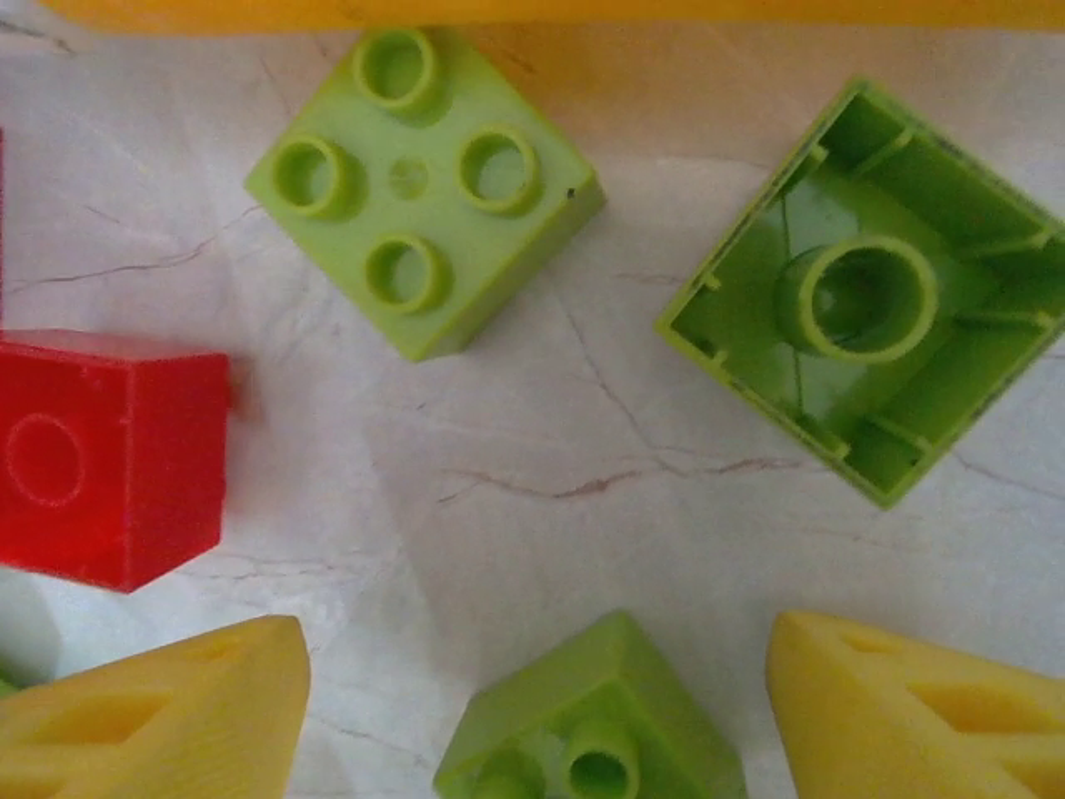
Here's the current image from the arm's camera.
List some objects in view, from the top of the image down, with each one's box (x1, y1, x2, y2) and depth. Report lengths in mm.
1. green toy brick: [246, 28, 604, 360]; 75 mm
2. green toy brick: [657, 82, 1065, 508]; 75 mm
3. red toy brick: [0, 330, 230, 593]; 87 mm
4. green toy brick: [434, 611, 746, 799]; 81 mm

